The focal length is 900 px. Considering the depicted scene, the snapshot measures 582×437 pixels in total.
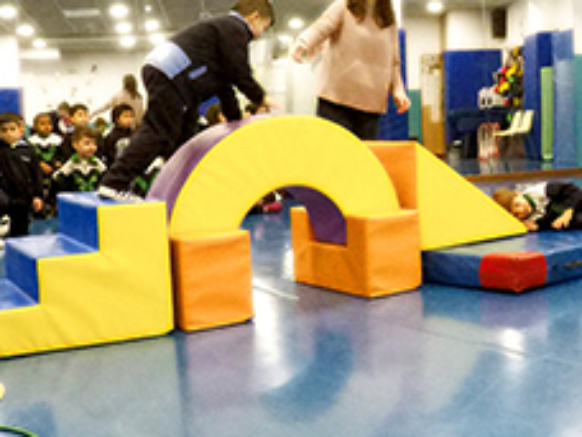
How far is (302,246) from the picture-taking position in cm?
545

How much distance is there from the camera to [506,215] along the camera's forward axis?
18.1 feet

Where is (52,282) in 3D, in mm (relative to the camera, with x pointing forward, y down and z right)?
(4173, 265, -1006)

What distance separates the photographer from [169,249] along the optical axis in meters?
4.45

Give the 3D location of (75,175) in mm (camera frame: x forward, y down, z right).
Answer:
(9392, -450, -2077)

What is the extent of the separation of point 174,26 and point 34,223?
447cm

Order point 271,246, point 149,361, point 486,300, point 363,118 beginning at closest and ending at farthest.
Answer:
point 149,361
point 486,300
point 363,118
point 271,246

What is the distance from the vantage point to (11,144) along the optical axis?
8.18 metres

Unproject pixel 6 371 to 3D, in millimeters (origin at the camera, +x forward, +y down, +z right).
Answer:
(3908, 599, -1106)

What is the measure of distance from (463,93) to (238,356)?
11694 millimetres

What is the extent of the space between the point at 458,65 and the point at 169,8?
4.79m

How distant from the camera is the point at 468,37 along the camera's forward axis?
14.3m

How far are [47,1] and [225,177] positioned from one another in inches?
329

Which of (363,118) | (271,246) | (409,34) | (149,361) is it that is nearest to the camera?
(149,361)

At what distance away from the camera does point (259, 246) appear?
7239 millimetres

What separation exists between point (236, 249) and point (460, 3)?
10.6m

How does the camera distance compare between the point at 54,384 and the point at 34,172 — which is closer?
the point at 54,384

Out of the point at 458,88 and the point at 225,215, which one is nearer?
the point at 225,215

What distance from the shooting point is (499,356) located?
3495 millimetres

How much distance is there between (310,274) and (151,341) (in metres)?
1.35

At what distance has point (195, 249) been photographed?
14.3 feet

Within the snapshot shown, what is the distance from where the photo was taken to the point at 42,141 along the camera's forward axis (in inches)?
433

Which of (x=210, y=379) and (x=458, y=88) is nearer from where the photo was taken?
(x=210, y=379)
